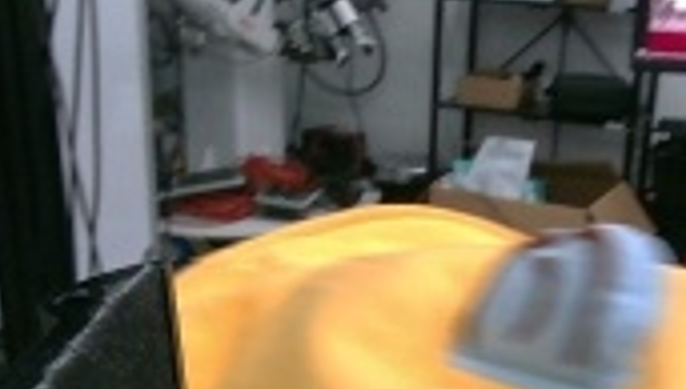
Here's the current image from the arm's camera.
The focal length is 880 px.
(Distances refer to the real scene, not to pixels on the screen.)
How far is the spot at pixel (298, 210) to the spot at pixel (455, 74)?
0.95 m.
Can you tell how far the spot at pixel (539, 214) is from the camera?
2.47 m.
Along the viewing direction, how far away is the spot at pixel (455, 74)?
3.40 m.
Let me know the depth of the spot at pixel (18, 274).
1.29 m.
